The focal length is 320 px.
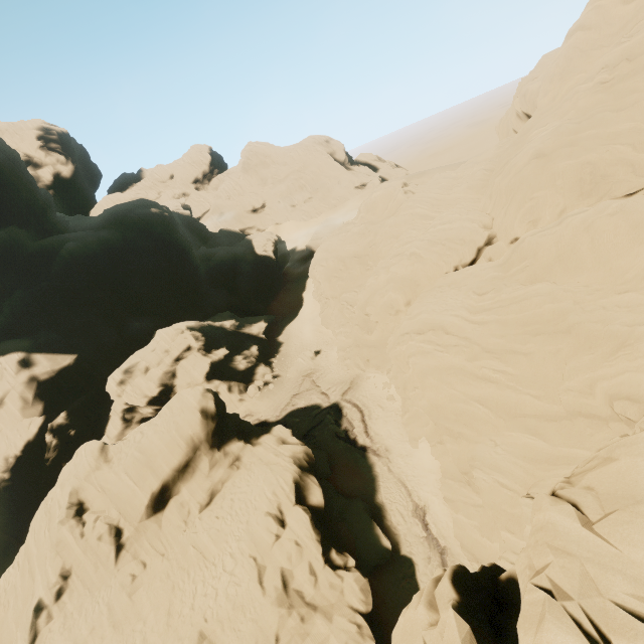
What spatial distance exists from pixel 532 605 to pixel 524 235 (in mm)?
21706

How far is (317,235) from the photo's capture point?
242 feet

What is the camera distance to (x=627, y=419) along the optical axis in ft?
45.5

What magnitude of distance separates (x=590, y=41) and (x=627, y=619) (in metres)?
36.1

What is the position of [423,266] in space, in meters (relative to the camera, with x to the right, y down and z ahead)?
(8.82, -4.87, 28.08)

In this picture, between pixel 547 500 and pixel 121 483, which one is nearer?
pixel 547 500

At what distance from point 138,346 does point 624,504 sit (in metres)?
53.1

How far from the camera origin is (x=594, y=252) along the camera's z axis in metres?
17.4

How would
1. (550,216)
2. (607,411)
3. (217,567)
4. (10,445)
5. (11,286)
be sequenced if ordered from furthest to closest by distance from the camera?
(11,286)
(10,445)
(550,216)
(217,567)
(607,411)

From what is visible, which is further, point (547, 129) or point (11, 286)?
point (11, 286)

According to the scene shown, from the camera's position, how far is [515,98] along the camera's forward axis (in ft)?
119

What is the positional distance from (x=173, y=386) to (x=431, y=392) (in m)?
29.7

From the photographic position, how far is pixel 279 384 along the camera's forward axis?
137 feet

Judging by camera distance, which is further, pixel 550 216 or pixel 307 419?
pixel 307 419

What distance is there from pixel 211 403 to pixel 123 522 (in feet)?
29.5

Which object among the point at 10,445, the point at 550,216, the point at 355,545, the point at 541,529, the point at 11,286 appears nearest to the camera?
the point at 541,529

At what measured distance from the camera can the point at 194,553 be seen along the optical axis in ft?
61.9

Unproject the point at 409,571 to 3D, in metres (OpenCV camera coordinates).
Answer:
(5.30, 15.18, 19.62)

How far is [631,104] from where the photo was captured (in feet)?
68.1

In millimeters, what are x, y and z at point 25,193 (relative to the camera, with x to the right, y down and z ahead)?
(-45786, -19822, 49750)

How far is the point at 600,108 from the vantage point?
863 inches

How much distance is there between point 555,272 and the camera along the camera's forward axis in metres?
19.0

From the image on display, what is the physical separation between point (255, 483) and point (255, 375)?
22131 millimetres
